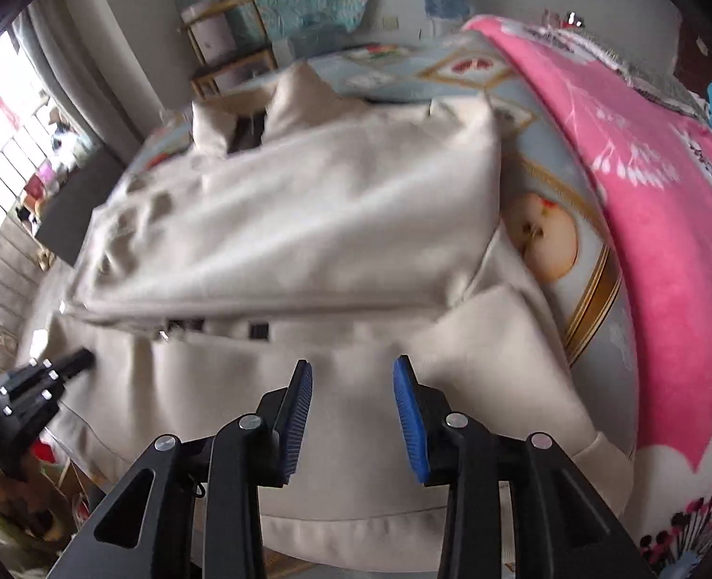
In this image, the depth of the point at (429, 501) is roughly 10.7 cm.
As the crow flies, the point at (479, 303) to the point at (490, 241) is 3.9 cm.
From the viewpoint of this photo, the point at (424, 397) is 9.0 cm away.
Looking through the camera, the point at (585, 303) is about 13.6 cm away.
